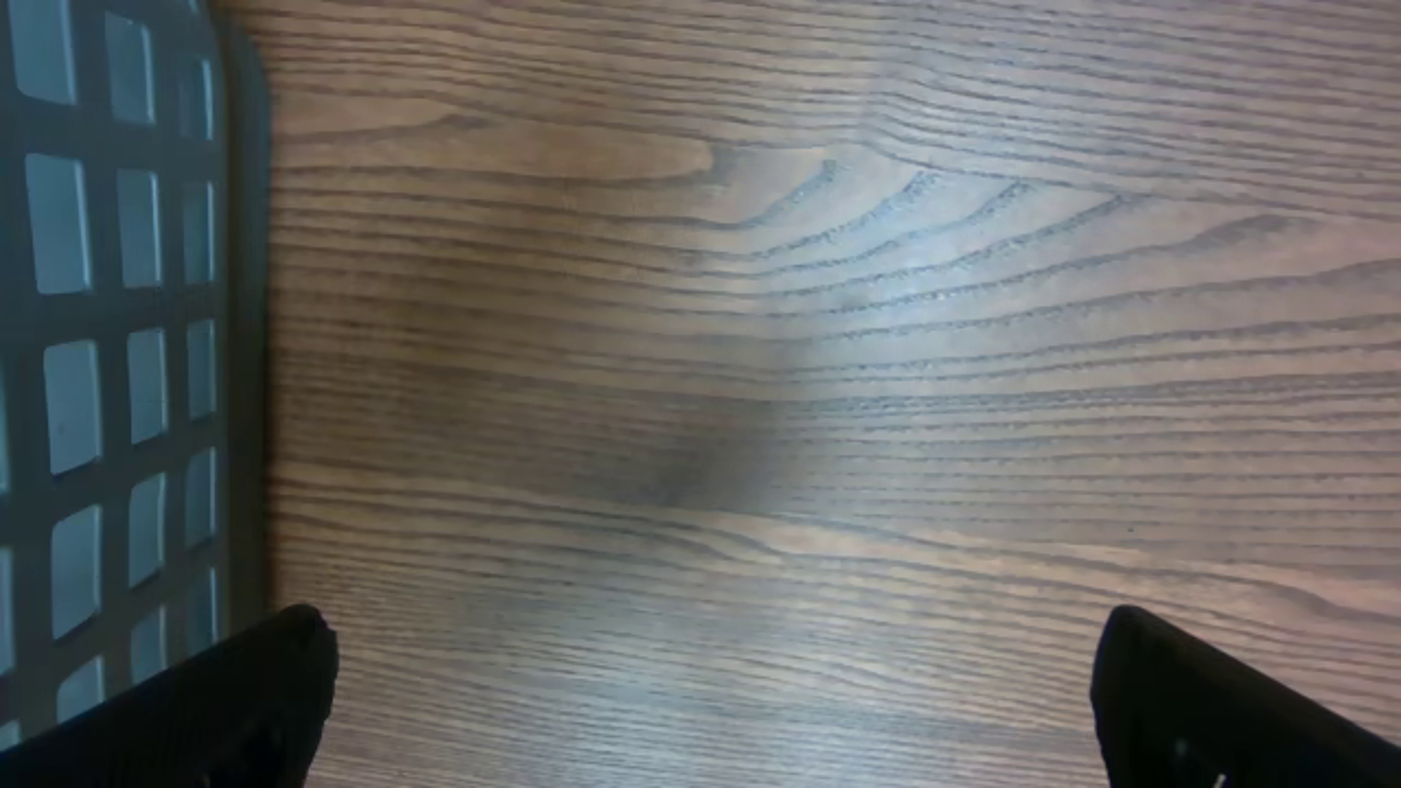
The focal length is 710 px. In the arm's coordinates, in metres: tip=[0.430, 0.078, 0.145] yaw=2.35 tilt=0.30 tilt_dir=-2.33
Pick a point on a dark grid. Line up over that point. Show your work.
Dark grid: at (75, 132)
Spot straight below the gripper: (706, 423)
Error right in the picture: about -0.124 m
Error up in the picture: about 0.076 m
Picture right, in the arm's axes = (cos(yaw), sin(yaw)) = (cos(2.35), sin(2.35)) = (-0.703, 0.711)
Picture up, in the arm's axes = (-sin(yaw), cos(yaw)) = (-0.711, -0.703)
Move = error right * picture right + error up * picture up = -0.124 * (-0.703, 0.711) + 0.076 * (-0.711, -0.703) = (0.033, -0.142) m
Target = tip + move = (0.430, 0.078) + (0.033, -0.142) = (0.463, -0.064) m
Length of the move = sqrt(0.033^2 + (-0.142)^2) = 0.146 m
Lined up to begin with (within 0.02 m)? 0.146 >= 0.02, so no
